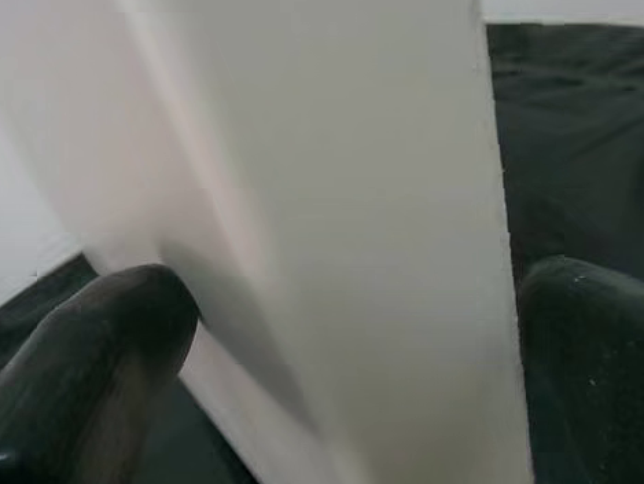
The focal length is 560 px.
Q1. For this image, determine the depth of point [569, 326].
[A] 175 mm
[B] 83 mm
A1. [B] 83 mm

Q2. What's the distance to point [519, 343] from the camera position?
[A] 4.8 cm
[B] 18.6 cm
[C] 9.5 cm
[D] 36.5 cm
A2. [C] 9.5 cm

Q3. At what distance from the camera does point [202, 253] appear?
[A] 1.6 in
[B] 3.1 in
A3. [B] 3.1 in

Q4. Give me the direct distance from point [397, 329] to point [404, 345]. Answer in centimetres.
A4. 0.3 cm

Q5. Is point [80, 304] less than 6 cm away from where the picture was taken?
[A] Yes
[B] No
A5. [B] No

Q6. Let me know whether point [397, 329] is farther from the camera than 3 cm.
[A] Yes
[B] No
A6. [A] Yes

